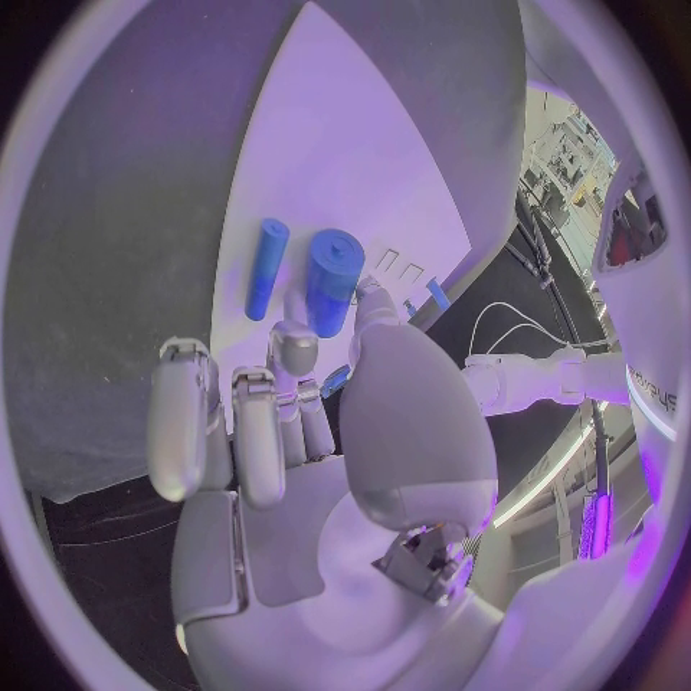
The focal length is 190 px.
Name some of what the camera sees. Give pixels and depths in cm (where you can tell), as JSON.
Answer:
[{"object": "slimmer blue peg", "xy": [264, 267], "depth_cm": 8.8}, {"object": "blue cylinder", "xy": [333, 281]}]

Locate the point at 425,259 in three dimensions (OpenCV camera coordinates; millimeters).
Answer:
(106, -83, 216)

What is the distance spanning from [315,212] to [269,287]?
0.041 m

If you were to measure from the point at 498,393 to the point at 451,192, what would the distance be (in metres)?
0.340

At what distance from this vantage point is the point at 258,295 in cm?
9.9

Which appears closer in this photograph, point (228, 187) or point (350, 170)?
point (228, 187)

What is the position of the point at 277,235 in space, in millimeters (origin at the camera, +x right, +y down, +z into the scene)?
(-28, -40, 80)

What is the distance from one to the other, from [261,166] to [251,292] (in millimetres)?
53

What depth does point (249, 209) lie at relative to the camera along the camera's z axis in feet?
0.247

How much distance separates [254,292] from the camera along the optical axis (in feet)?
0.323

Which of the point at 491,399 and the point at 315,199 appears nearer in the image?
the point at 315,199

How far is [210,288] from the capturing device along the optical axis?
96mm

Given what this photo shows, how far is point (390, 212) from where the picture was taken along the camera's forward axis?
12.7 centimetres

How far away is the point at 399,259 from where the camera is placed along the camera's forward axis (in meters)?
0.159

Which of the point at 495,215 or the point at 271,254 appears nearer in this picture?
the point at 271,254

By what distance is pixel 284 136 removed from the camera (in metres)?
0.060

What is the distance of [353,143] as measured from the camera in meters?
0.076

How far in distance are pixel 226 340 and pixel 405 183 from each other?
0.157 meters
